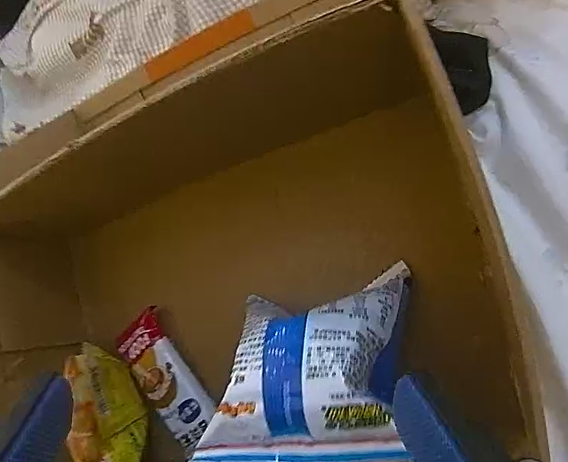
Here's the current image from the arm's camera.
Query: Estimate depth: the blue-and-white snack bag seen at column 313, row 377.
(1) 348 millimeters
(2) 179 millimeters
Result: 2
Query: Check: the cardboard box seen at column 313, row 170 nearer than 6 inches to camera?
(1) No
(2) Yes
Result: 1
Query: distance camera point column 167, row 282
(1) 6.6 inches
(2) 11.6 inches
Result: 2
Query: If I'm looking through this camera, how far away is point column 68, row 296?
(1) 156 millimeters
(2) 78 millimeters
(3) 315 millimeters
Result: 3
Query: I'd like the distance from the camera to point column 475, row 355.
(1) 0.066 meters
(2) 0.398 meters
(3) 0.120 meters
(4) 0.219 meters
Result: 4
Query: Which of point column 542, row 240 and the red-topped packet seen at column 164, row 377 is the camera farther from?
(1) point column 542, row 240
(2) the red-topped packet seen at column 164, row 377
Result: 2
